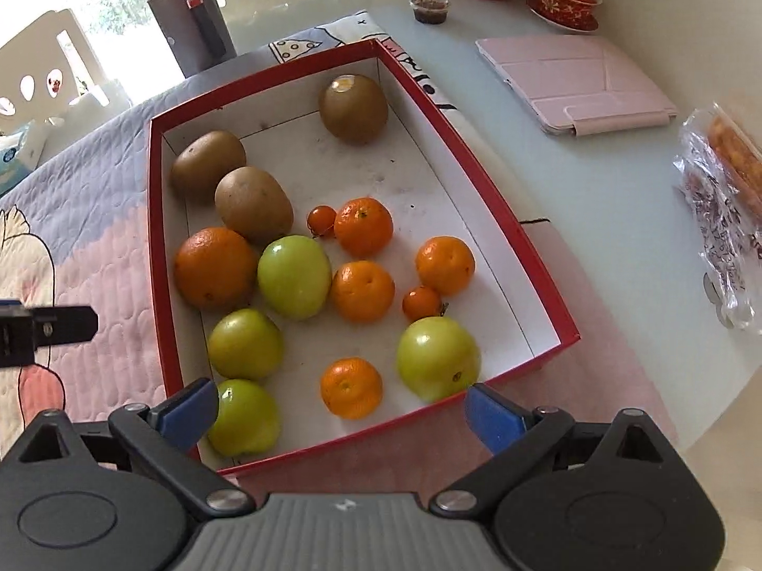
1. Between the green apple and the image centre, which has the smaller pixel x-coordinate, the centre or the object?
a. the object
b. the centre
a
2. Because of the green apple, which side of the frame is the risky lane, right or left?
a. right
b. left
b
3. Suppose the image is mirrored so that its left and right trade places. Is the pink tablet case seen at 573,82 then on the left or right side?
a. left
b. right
a
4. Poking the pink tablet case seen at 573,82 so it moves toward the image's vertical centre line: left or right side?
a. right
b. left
a
